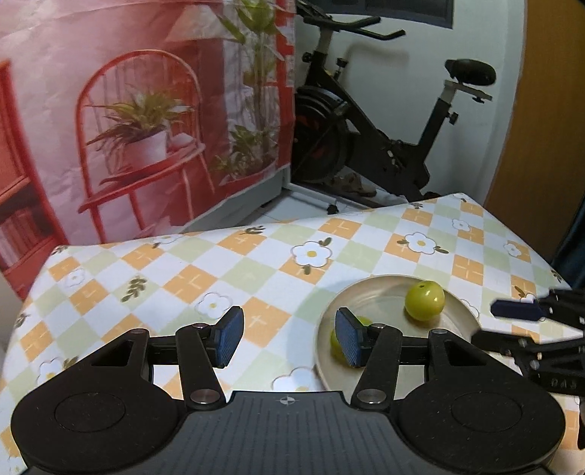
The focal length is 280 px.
**Question:** Which would the camera see as farther away: the point at (x=97, y=194) or the point at (x=385, y=193)?
**Answer:** The point at (x=385, y=193)

**Question:** The point at (x=384, y=373) closer than the point at (x=297, y=121)?
**Answer:** Yep

**Question:** how far away is the point at (x=219, y=264) from the camera in this shot
**Answer:** ~382 mm

**Question:** depth of the point at (x=332, y=321)
**Answer:** ~289 mm

